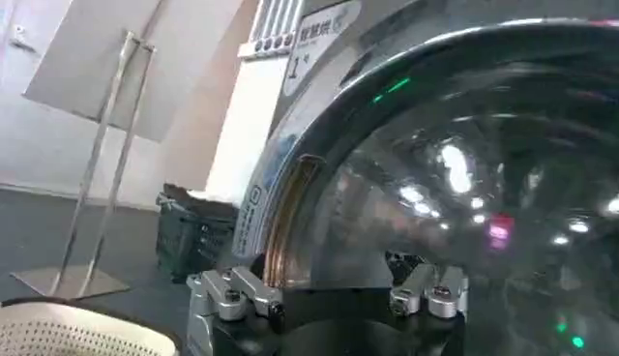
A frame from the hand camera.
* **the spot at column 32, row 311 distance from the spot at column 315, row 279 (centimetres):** 69.1
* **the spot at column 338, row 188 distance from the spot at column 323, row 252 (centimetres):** 6.7
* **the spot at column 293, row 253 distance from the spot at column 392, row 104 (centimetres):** 16.8
